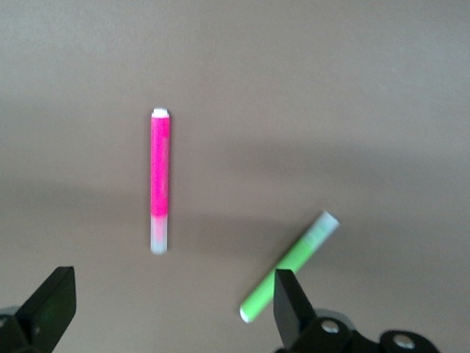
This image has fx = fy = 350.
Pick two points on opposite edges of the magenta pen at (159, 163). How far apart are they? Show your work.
Physical size ~ 13.8 cm
Endpoints: (157, 253), (161, 109)
Size in pixels = sqrt((161 - 157)**2 + (253 - 109)**2) = 144 px
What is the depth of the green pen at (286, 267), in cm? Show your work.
Physical size ~ 13.2 cm
Endpoints: (242, 317), (332, 217)
Size in pixels = sqrt((332 - 242)**2 + (317 - 217)**2) = 135 px
Distance = focal length * physical size / size in pixels = 350 * 13.2 / 135 = 34.2 cm
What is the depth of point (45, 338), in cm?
12.0
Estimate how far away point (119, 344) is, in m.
0.36
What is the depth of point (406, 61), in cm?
29.1
